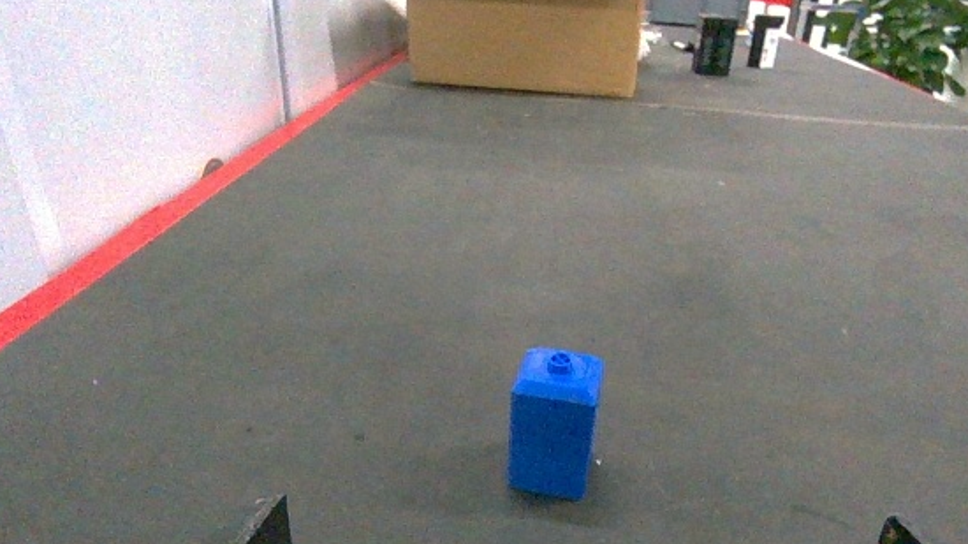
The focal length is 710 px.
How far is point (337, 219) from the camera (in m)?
0.78
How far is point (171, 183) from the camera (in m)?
0.84
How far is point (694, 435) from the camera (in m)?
0.46
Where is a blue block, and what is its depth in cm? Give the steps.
Position in the image: (555, 423)
Edges: (541, 494), (561, 351)
Size in the image = sqrt((561 - 541)^2 + (494 - 351)^2) = 144 px
True size ≈ 8.4 cm
Depth = focal length * true size / size in the image = 710 * 8.4 / 144 = 41.4 cm
